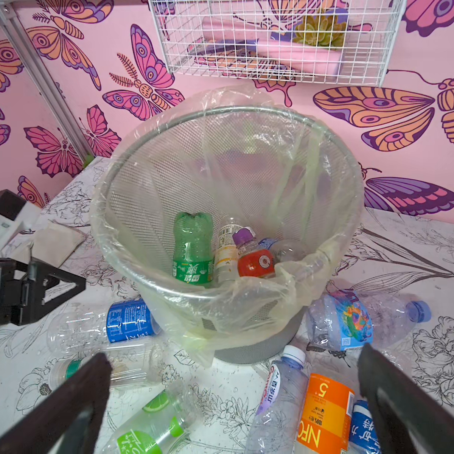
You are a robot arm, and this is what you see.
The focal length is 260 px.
<question>Cutting a strip off one side of this photo to lose the green bottle seen at x=192, y=226 but keep the small succulent seen at x=310, y=35, which side should I cut, right or left?</question>
<answer>left</answer>
<question>Pushing the small succulent seen at x=310, y=35 in a straight line until it touches the green bottle seen at x=192, y=226: which way does the small succulent seen at x=310, y=35 travel in the camera's view, left or right?</question>
<answer>left</answer>
